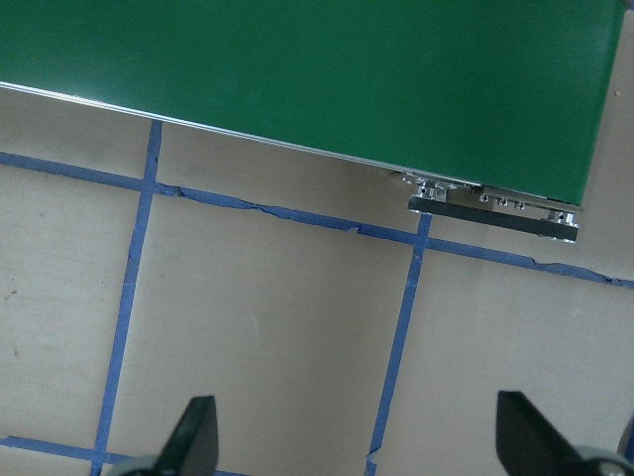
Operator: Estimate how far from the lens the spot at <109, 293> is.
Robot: It's 39.2cm away.
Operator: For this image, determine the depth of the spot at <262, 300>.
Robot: Roughly 39.9cm from the viewpoint.
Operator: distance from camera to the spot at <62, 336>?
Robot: I'd say 39.3cm.
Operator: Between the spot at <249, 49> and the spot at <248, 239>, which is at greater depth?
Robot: The spot at <248, 239>, it's more distant.
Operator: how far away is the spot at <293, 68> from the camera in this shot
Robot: Roughly 31.9cm from the viewpoint.
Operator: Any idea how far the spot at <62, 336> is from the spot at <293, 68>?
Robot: 29.6cm or so.
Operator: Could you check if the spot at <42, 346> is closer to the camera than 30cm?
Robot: No.
